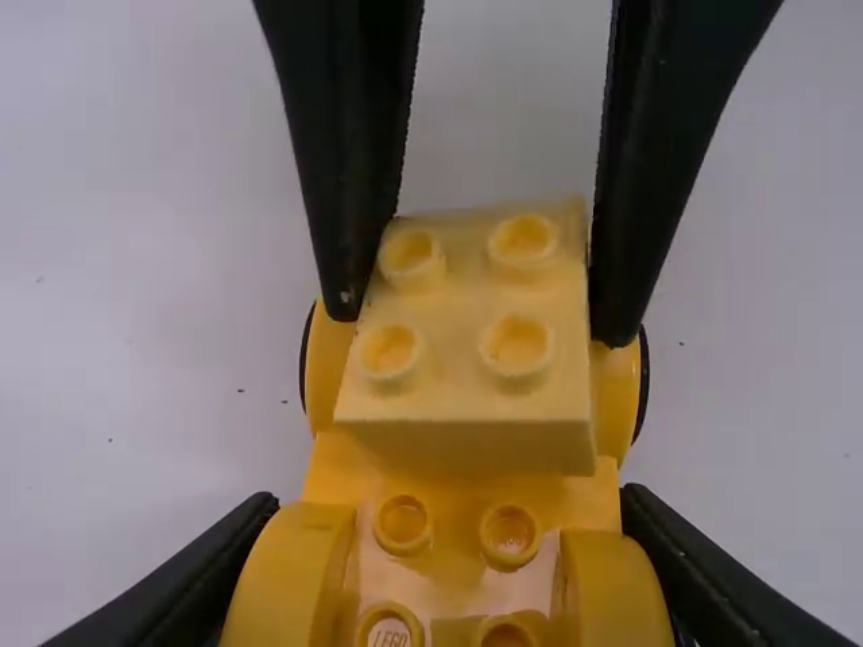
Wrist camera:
In this image, the depth of the pale yellow block at (465, 380) is roughly 6.8 cm.
In the gripper's camera frame, the direction toward the pale yellow block at (465, 380) is up.
